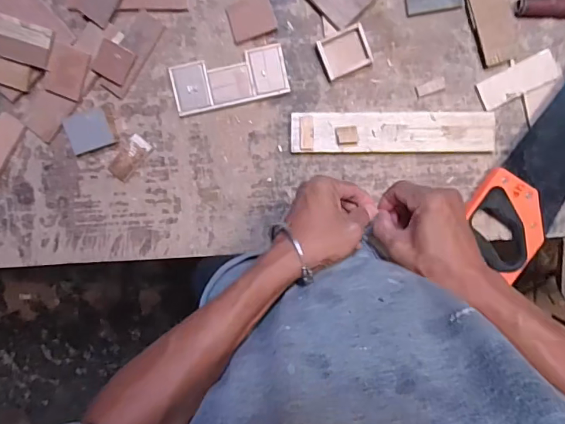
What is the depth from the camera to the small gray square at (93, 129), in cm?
59.9
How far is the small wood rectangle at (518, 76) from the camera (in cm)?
58.1
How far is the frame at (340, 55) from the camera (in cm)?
58.5
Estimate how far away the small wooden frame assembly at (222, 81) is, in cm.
59.6
